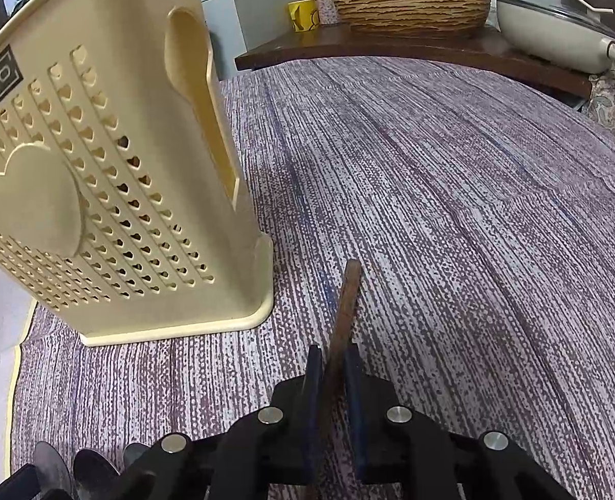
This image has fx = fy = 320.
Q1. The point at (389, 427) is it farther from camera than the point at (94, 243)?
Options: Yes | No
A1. No

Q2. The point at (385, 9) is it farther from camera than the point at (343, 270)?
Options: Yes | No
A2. Yes

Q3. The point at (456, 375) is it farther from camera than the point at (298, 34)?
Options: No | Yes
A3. No

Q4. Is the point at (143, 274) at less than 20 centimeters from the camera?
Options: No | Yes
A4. Yes

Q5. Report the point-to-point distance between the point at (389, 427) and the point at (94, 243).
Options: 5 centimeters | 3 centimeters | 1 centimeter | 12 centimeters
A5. 12 centimeters

